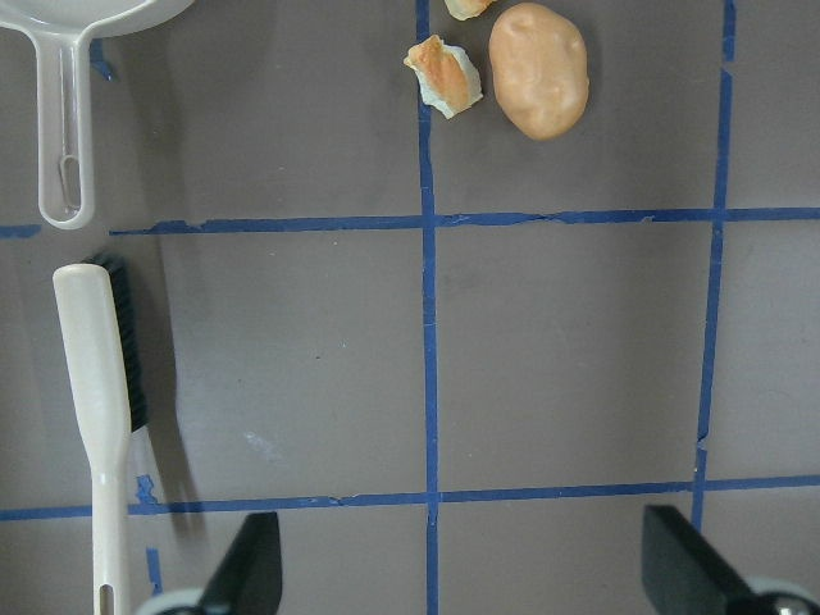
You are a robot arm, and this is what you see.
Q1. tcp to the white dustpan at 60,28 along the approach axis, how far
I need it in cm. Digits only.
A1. 27.0

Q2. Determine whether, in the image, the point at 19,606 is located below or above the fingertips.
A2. below

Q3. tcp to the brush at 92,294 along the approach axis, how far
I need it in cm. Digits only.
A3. 26.6

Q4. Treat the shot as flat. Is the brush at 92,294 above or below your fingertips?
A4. above

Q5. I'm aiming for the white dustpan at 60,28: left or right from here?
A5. left

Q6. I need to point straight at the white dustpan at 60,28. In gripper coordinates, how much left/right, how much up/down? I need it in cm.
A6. left: 25.4 / up: 22.0

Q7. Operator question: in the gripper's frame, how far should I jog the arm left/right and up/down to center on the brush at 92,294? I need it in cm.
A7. left: 23.9 / up: 3.8

